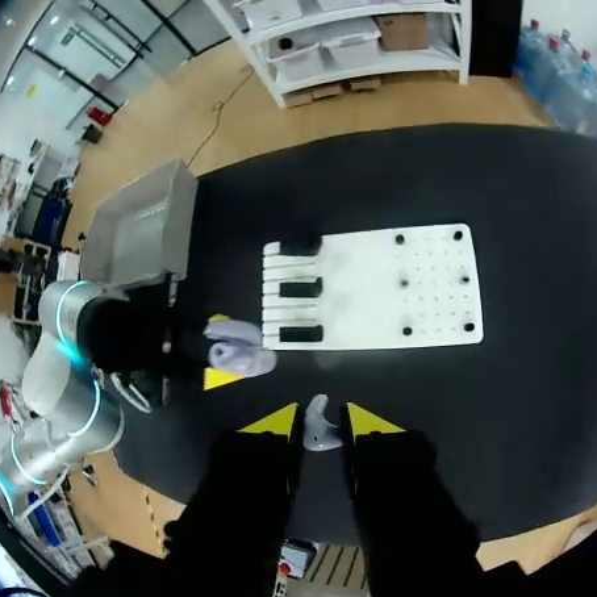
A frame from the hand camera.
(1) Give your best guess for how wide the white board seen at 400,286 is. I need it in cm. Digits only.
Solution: 15.6
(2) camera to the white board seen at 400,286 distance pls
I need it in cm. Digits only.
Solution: 34.9
